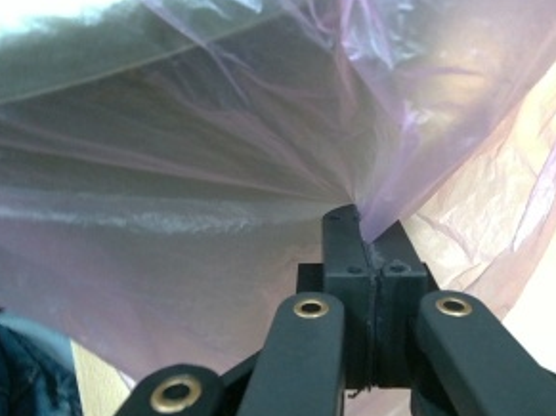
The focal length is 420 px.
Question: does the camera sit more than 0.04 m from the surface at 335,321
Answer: yes

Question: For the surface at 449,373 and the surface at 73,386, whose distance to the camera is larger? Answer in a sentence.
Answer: Seen from the camera, of the surface at 449,373 and the surface at 73,386 the further one is the surface at 73,386.

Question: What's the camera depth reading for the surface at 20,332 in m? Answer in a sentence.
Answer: The surface at 20,332 appears at a camera distance of 0.35 m.

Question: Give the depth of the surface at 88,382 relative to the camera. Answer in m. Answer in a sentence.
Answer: The camera sees the surface at 88,382 at a depth of 0.25 m.

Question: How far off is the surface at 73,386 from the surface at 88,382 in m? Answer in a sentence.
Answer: As the crow flies, the surface at 88,382 to the surface at 73,386 is 0.06 m.

